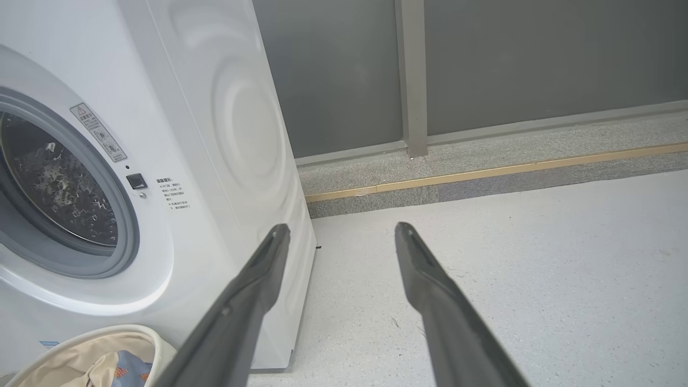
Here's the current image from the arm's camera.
camera-nearest of the grey wall located at (511, 54) and the surface at (79, 15): The surface at (79, 15)
which nearer the surface at (138, 171) or the surface at (614, 22): The surface at (138, 171)
the surface at (592, 170) z distance from camera: 98.8 cm
lens-to-surface at (226, 348) distance: 6.7 cm
depth of the surface at (367, 357): 58.5 cm
est. distance the grey wall located at (511, 54) to the surface at (592, 170): 57.2 cm
